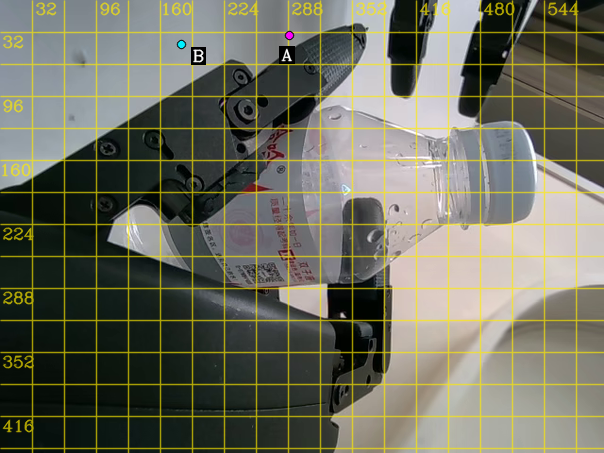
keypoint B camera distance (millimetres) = 181
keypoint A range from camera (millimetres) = 231
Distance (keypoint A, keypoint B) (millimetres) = 77
